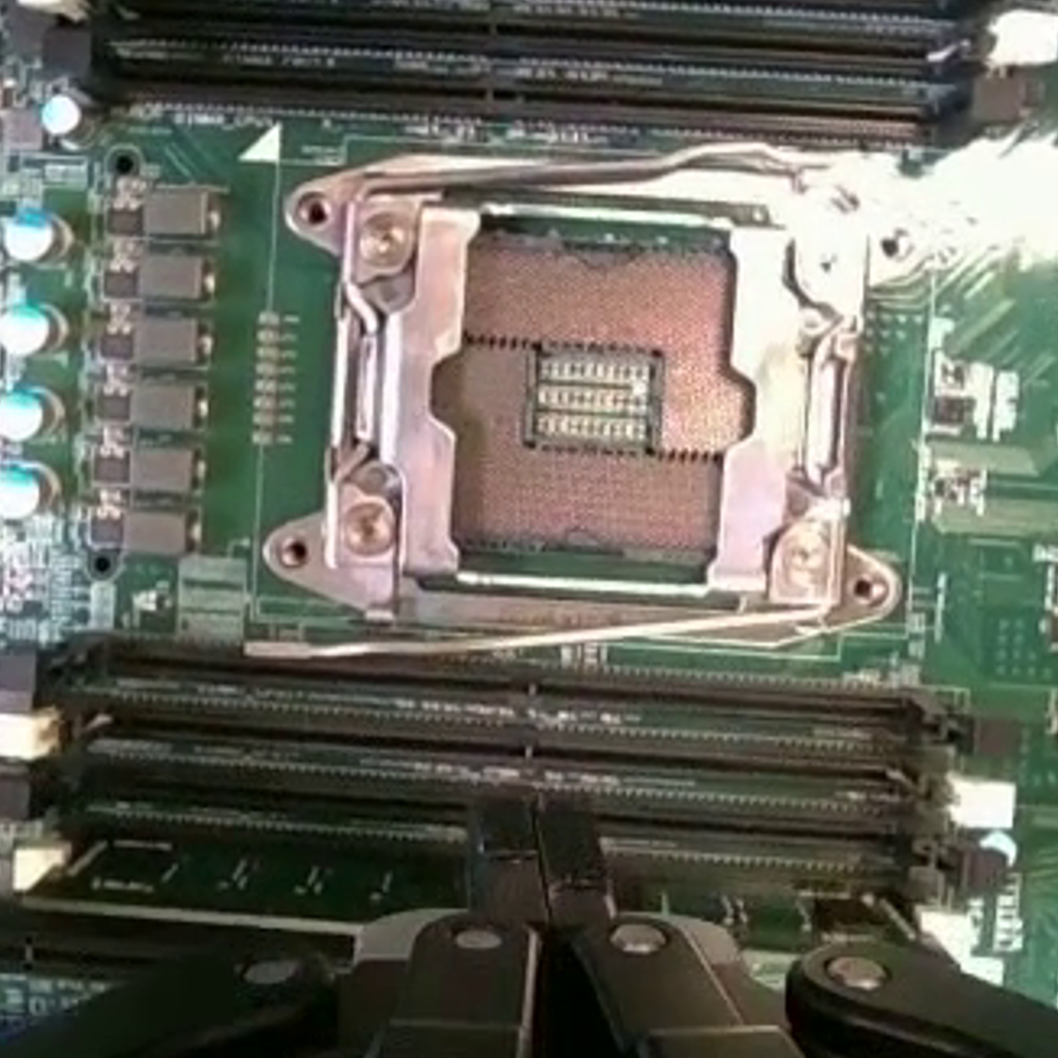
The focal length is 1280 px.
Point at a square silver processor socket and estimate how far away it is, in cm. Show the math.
Position in the image: (589, 371)
Edge pixels: (332, 378), (851, 398)
Span in pixels = √((851 - 332)² + (398 - 378)²) = 519 px
Physical span ≈ 8.2 cm
Depth = focal length × physical span / span in pixels = 1280 × 8.2 / 519 = 20.2 cm
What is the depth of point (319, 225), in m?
0.21
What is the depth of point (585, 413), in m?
0.21
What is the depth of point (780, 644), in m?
0.21
